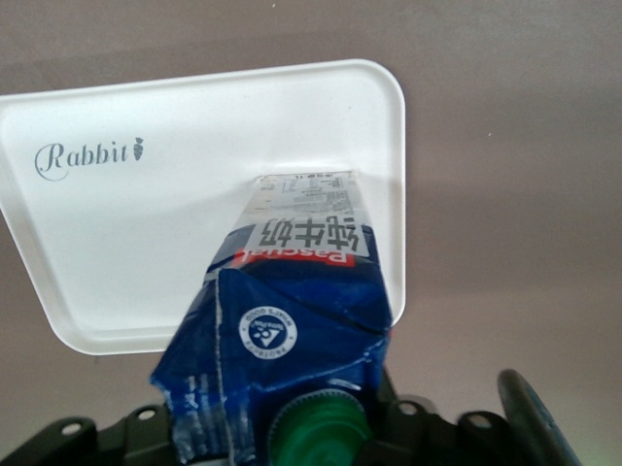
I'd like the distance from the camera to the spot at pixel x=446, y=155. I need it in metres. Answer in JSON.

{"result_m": 0.274}

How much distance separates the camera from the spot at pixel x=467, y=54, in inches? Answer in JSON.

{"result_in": 9.8}

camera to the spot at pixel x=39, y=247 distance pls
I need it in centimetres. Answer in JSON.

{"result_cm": 30.3}

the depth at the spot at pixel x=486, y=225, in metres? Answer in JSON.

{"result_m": 0.294}

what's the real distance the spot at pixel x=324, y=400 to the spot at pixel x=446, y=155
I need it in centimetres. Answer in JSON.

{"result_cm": 21.9}

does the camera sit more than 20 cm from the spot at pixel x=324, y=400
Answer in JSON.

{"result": false}

